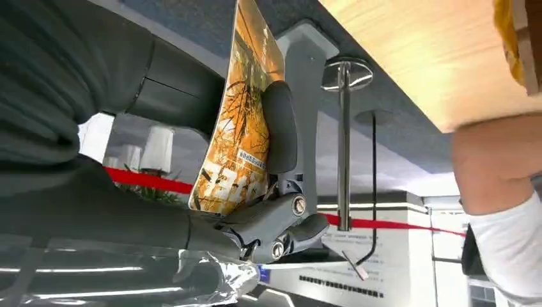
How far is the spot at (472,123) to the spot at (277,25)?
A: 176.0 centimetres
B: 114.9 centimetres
B
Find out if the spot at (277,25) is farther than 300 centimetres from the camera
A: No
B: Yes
A
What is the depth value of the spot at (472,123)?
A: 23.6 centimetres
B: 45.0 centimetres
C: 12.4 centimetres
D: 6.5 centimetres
B
